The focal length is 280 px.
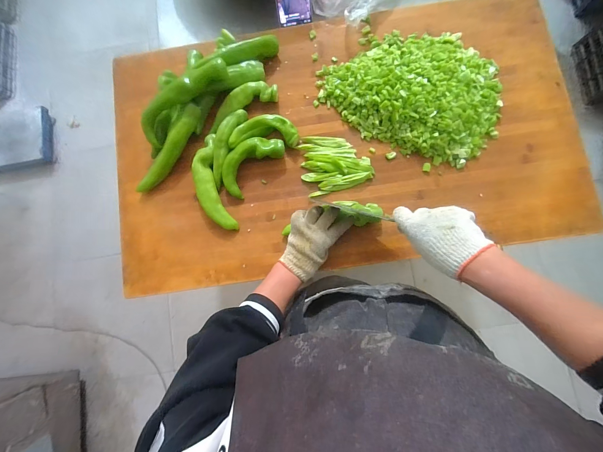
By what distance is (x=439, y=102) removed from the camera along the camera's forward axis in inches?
20.64

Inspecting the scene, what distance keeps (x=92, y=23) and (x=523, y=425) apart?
96.97 inches

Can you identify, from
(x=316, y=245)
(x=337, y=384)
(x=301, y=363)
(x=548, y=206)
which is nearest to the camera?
(x=337, y=384)

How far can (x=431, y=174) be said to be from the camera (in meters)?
0.563

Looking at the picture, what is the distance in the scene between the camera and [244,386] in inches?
8.77

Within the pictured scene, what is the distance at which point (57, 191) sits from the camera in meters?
1.516

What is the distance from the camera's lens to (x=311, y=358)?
24.3cm

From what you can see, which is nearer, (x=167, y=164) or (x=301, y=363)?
(x=301, y=363)

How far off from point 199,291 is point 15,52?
178.6 cm

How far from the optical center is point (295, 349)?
0.255 meters

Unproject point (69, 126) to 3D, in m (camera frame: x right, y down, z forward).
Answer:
(-1.303, -0.560, 1.544)

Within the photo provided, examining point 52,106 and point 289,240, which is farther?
point 52,106

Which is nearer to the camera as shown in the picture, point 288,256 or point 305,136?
point 288,256

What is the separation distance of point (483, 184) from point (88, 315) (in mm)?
1804

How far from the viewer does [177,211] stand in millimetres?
594

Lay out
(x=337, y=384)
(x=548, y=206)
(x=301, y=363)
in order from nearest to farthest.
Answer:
(x=337, y=384) → (x=301, y=363) → (x=548, y=206)

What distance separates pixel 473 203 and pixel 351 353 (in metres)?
0.469

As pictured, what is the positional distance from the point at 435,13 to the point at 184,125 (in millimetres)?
592

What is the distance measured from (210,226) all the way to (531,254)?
1.614 meters

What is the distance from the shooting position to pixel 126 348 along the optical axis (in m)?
1.372

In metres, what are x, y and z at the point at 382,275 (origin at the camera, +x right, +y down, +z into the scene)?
(0.316, 0.191, 1.070)

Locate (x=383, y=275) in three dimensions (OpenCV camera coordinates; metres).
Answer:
(0.317, 0.191, 1.069)

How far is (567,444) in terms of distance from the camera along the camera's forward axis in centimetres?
16.7
